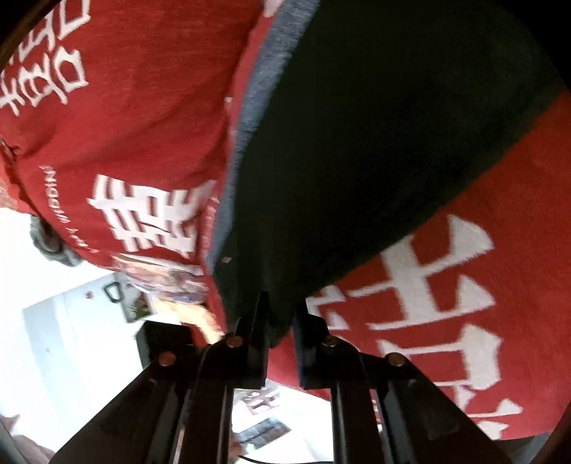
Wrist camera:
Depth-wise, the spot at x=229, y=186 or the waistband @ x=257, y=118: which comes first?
Going with the waistband @ x=257, y=118.
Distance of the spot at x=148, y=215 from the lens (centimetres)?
I'd say 46.7 cm.
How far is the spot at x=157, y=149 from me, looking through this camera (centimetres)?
It's about 31.2 cm away.
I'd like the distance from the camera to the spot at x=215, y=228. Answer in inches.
Approximately 13.7 in.
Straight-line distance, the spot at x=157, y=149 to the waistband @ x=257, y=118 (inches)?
About 10.1 in, straight-line.
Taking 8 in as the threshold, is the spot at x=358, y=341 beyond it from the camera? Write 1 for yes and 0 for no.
0
